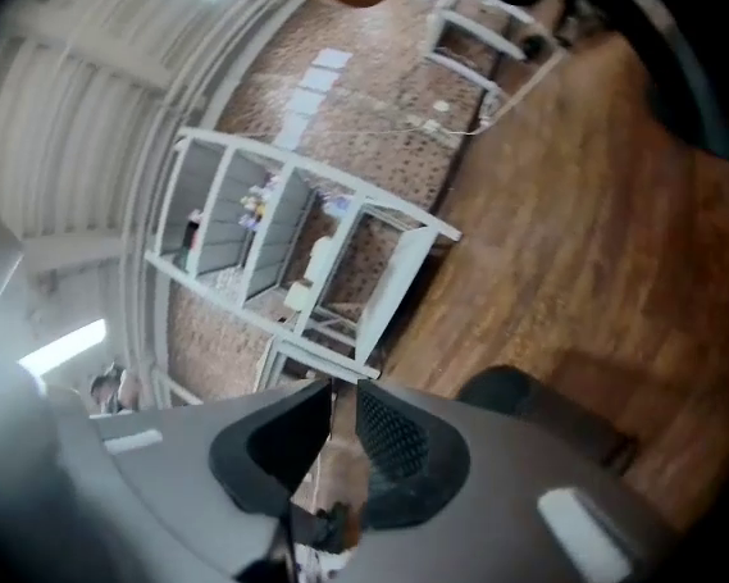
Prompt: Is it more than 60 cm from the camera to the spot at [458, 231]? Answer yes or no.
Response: yes

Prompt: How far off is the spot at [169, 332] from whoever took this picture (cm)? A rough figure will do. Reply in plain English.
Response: About 171 cm.

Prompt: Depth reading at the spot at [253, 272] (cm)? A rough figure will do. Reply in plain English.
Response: Maybe 99 cm.

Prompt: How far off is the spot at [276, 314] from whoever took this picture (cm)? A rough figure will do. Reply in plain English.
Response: Roughly 166 cm from the viewpoint.

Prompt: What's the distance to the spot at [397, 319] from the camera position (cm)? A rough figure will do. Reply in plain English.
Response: I'd say 131 cm.

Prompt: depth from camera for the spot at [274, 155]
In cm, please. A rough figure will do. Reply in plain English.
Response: Estimated at 81 cm.

